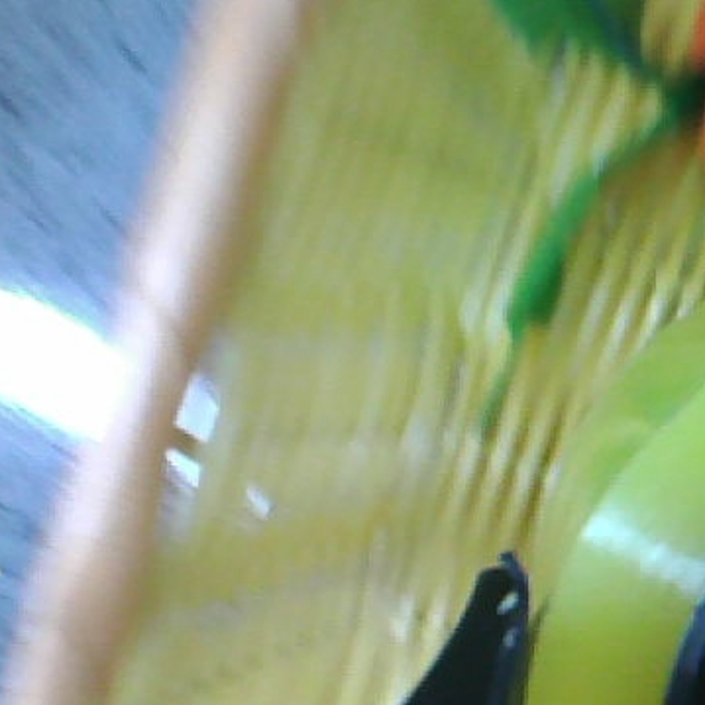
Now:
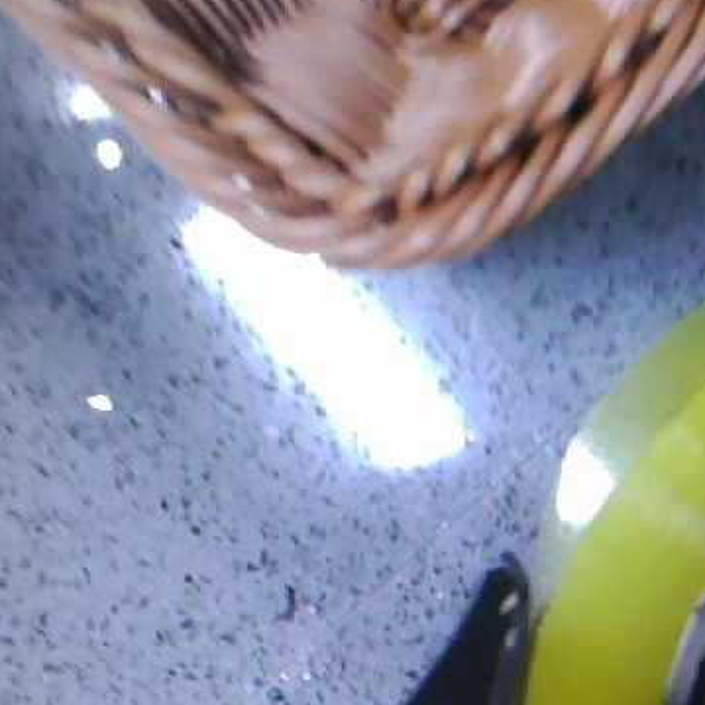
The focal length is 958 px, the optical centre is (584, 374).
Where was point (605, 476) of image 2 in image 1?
moved
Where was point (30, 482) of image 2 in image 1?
out of view
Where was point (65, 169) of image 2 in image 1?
out of view
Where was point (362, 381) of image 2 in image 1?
out of view
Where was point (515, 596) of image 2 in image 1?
on the gripper
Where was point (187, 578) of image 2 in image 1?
out of view
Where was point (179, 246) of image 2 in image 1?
out of view
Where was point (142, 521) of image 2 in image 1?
out of view
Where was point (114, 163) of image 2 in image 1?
out of view
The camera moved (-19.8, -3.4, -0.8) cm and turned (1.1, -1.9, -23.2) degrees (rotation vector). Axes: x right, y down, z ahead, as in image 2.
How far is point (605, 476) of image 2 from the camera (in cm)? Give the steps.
Same point in image 1: it moved, so can't triangulate
Depth by eye ≈ 9.6 cm
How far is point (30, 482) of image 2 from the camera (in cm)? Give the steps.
Same point in image 1: out of view, so can't triangulate
Depth by eye ≈ 19.9 cm
